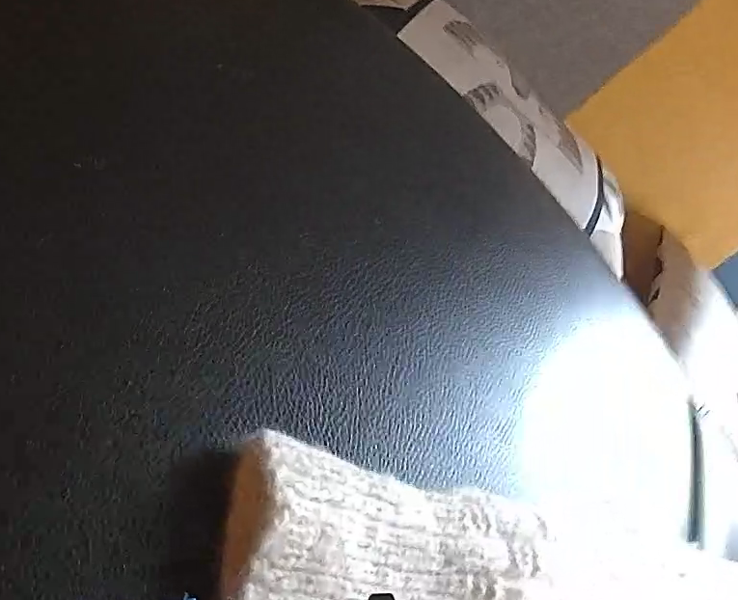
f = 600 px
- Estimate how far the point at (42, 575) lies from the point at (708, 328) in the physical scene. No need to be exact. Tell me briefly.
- The 3D distance between the point at (708, 328) and the point at (42, 575) comes to 89 centimetres.
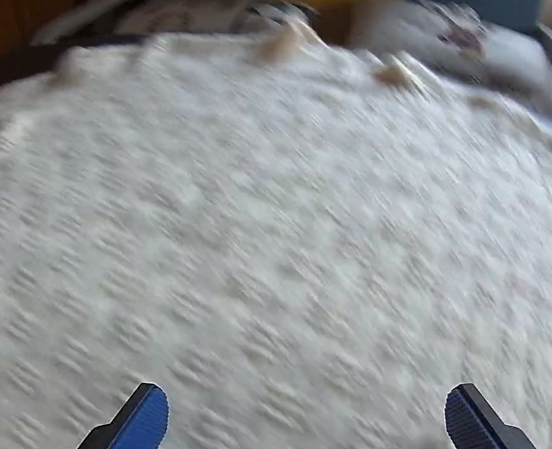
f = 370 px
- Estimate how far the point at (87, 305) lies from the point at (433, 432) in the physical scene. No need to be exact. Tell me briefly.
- The 3D distance between the point at (433, 432) and the point at (87, 305) comes to 15 centimetres.
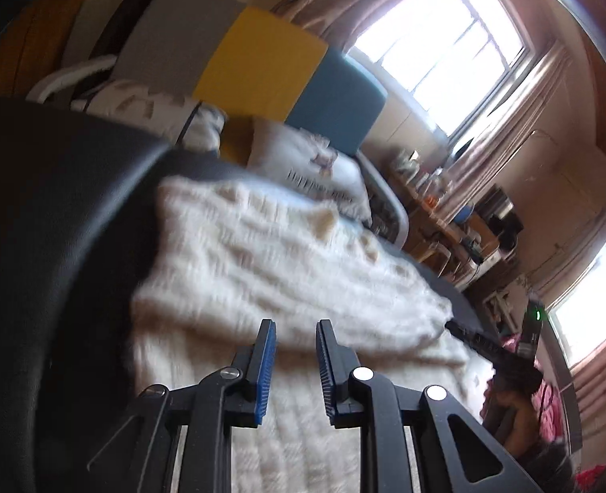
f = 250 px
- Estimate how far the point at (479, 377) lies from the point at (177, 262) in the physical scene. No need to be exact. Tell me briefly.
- The 3D distance between the point at (177, 262) and the point at (479, 377) comes to 59 centimetres.
